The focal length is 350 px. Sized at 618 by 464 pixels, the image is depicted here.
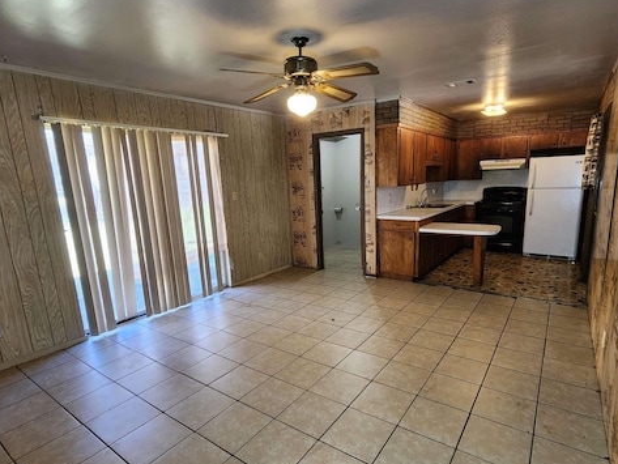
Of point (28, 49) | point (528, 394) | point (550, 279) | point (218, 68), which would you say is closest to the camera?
point (528, 394)

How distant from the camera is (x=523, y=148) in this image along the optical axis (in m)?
6.29

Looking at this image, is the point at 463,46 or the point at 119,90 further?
the point at 119,90

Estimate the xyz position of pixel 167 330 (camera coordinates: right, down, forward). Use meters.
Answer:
(-1.48, 1.05, 3.69)

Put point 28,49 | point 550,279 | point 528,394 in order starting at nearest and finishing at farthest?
1. point 528,394
2. point 28,49
3. point 550,279

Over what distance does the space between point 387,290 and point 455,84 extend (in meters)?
2.57

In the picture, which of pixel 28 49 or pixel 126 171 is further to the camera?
pixel 126 171

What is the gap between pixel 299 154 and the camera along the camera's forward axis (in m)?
5.67

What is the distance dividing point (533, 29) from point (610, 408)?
100 inches

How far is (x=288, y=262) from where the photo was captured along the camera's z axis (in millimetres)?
6025

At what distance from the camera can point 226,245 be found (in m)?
4.99

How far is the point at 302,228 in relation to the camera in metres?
5.85

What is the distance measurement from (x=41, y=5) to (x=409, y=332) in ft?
11.4

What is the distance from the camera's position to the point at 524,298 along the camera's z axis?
155 inches

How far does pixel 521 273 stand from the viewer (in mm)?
4934

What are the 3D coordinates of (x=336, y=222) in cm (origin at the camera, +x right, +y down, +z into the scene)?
(63, -17, 781)

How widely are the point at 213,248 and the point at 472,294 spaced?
3.41 m

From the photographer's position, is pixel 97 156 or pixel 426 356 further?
pixel 97 156

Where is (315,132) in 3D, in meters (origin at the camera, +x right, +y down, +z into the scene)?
(0.11, -1.46, 5.44)

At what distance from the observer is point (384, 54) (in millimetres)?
3039

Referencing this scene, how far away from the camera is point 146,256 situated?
3.99 metres

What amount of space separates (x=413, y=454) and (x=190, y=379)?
5.74 feet

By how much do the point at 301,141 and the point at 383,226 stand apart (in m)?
1.88
